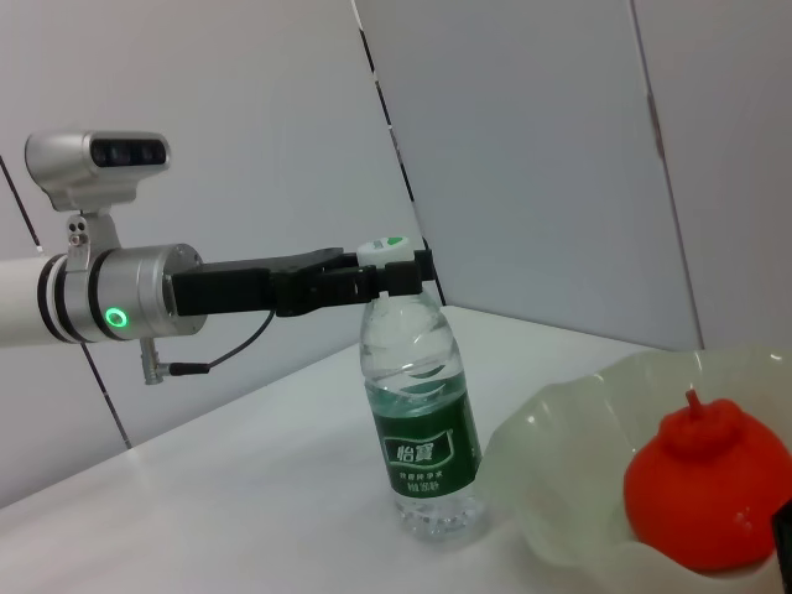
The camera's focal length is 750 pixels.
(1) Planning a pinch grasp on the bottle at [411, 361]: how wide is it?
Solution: 5.7 cm
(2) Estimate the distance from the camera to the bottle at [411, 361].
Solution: 43.3 cm
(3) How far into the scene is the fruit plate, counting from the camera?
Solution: 46.5 cm
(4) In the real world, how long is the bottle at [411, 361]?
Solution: 15.4 cm
